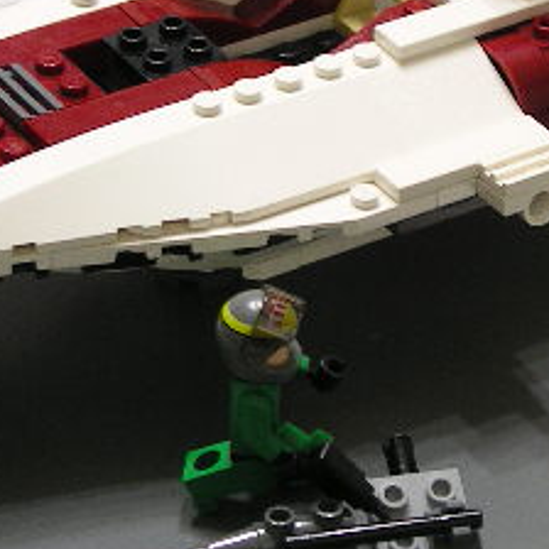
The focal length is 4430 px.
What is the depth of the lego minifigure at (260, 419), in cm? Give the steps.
Opposite edges: (271, 286), (271, 502)
True size ≈ 3.5 cm
Size in the image = 502 - 286 = 216 px
Depth = focal length * true size / size in the image = 4430 * 3.5 / 216 = 71.8 cm
